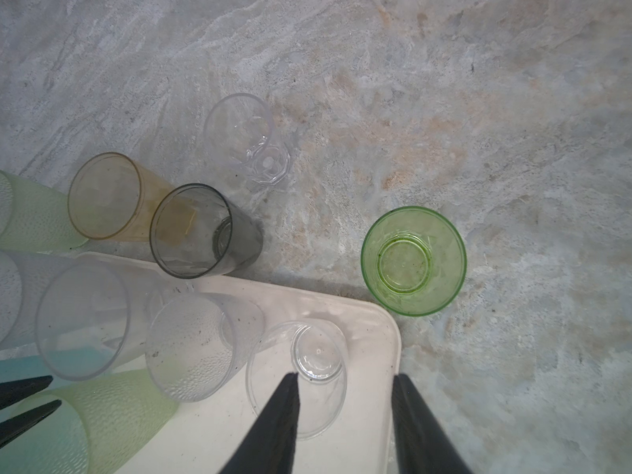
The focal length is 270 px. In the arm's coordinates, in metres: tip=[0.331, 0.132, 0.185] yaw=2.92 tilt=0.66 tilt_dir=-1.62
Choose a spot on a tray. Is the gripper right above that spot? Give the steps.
Tray: pixel (201, 437)
Going straight down, the gripper lands at: (366, 325)
Offset right in the image ≈ -0.168 m
Offset up in the image ≈ -0.105 m
Image right, in the arm's axes = (cos(yaw), sin(yaw)) = (cos(2.92), sin(2.92)) = (-0.976, 0.220)
Image up, in the arm's axes = (-sin(yaw), cos(yaw)) = (-0.220, -0.976)
Move = offset right * image right + offset up * image up = -0.168 * (-0.976, 0.220) + (-0.105) * (-0.220, -0.976) = (0.187, 0.066) m
Target = tip + move = (0.331, 0.132) + (0.187, 0.066) = (0.518, 0.198) m
Length of the move = sqrt(0.187^2 + 0.066^2) = 0.198 m
Lined up (within 0.02 m)? 0.198 >= 0.02, so no
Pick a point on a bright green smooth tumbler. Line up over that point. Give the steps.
Bright green smooth tumbler: pixel (414, 251)
Going straight down, the gripper lands at: (366, 325)
Offset right in the image ≈ 0.048 m
Offset up in the image ≈ 0.067 m
Image right, in the arm's axes = (cos(yaw), sin(yaw)) = (cos(2.92), sin(2.92)) = (-0.976, 0.220)
Image up, in the arm's axes = (-sin(yaw), cos(yaw)) = (-0.220, -0.976)
Move = offset right * image right + offset up * image up = 0.048 * (-0.976, 0.220) + 0.067 * (-0.220, -0.976) = (-0.062, -0.055) m
Target = tip + move = (0.331, 0.132) + (-0.062, -0.055) = (0.269, 0.077) m
Length of the move = sqrt((-0.062)^2 + (-0.055)^2) = 0.083 m
Lined up to begin with (within 0.02 m)? 0.083 >= 0.02, so no
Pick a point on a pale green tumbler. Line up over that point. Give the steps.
Pale green tumbler: pixel (114, 410)
Going straight down, the gripper lands at: (366, 325)
Offset right in the image ≈ -0.189 m
Offset up in the image ≈ -0.053 m
Image right, in the arm's axes = (cos(yaw), sin(yaw)) = (cos(2.92), sin(2.92)) = (-0.976, 0.220)
Image up, in the arm's axes = (-sin(yaw), cos(yaw)) = (-0.220, -0.976)
Move = offset right * image right + offset up * image up = -0.189 * (-0.976, 0.220) + (-0.053) * (-0.220, -0.976) = (0.196, 0.010) m
Target = tip + move = (0.331, 0.132) + (0.196, 0.010) = (0.527, 0.142) m
Length of the move = sqrt(0.196^2 + 0.010^2) = 0.196 m
Lined up to begin with (within 0.02 m)? 0.196 >= 0.02, so no
